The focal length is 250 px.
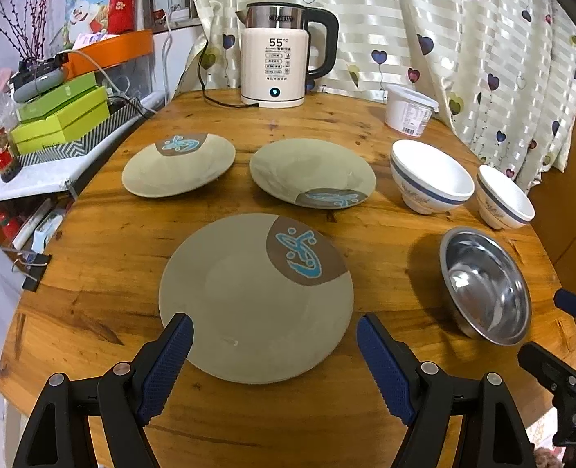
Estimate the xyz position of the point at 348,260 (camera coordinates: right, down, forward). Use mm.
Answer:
(56, 24, 225)

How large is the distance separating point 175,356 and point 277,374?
0.08 meters

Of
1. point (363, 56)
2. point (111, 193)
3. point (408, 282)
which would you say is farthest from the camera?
point (363, 56)

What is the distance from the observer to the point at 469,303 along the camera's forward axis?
0.655ft

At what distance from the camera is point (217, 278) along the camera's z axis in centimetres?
19.7

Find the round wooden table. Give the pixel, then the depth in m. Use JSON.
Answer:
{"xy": [119, 263], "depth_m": 0.201}

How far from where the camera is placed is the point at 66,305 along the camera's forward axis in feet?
0.53

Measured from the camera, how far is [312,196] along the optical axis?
0.851ft

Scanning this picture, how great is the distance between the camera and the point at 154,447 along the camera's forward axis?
10.3 centimetres

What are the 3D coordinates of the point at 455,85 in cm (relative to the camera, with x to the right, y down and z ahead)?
(53.7, -47.8, 56.2)

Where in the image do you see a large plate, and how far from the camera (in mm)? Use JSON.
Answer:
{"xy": [254, 295], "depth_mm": 190}

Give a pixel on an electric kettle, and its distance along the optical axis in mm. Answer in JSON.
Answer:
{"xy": [279, 53], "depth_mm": 398}

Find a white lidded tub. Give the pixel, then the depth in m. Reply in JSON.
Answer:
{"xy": [406, 109], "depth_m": 0.416}

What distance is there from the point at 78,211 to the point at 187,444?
0.30 metres

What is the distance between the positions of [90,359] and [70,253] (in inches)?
5.20

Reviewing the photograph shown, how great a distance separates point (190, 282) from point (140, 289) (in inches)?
1.96

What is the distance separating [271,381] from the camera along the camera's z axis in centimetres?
13.8

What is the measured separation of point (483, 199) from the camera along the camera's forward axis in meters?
0.27

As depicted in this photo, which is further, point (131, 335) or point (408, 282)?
point (408, 282)

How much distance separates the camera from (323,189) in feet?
0.92

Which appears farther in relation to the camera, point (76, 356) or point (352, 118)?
point (352, 118)
